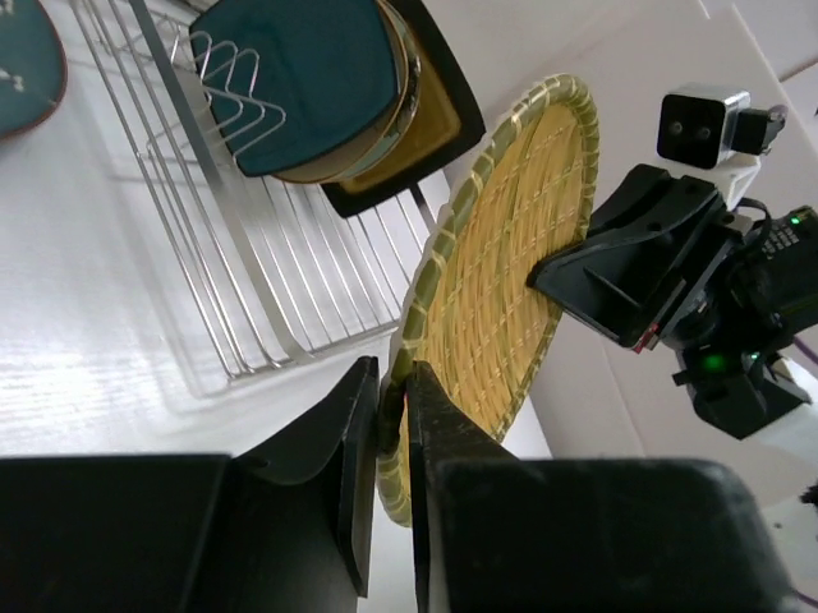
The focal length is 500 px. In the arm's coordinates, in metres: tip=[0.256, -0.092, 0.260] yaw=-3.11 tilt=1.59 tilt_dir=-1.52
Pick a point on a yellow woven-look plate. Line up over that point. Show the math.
Yellow woven-look plate: pixel (473, 322)
Spot straight below the gripper: (393, 368)
Gap right in the image ≈ 0.050 m
Gap up in the image ≈ 0.048 m
Image right, in the arm's axes = (cos(yaw), sin(yaw)) = (cos(-3.11), sin(-3.11)) = (-1.000, -0.032)
Image up, in the arm's axes = (-sin(yaw), cos(yaw)) = (0.032, -1.000)
Move = gap right × image right + gap up × image up = 0.050 × (-1.000, -0.032) + 0.048 × (0.032, -1.000) = (-0.048, -0.050) m
Goal = tip + move = (0.256, -0.092) + (-0.048, -0.050) = (0.208, -0.142) m
Length of the move = √((-0.048)² + (-0.050)²) = 0.069 m
Already lined up (within 0.02 m)? 0.069 ≥ 0.02, so no
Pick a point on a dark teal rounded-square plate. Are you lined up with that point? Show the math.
Dark teal rounded-square plate: pixel (325, 50)
Spot straight below the gripper: (393, 368)
Gap right in the image ≈ 0.000 m
Gap up in the image ≈ 0.392 m
Image right, in the arm's axes = (cos(yaw), sin(yaw)) = (cos(-3.11), sin(-3.11)) = (-1.000, -0.032)
Image up, in the arm's axes = (-sin(yaw), cos(yaw)) = (0.032, -1.000)
Move = gap right × image right + gap up × image up = 0.000 × (-1.000, -0.032) + 0.392 × (0.032, -1.000) = (0.013, -0.392) m
Goal = tip + move = (0.256, -0.092) + (0.013, -0.392) = (0.269, -0.484) m
Length of the move = √(0.013² + (-0.392)²) = 0.392 m
Lined up (within 0.02 m)? 0.392 ≥ 0.02, so no
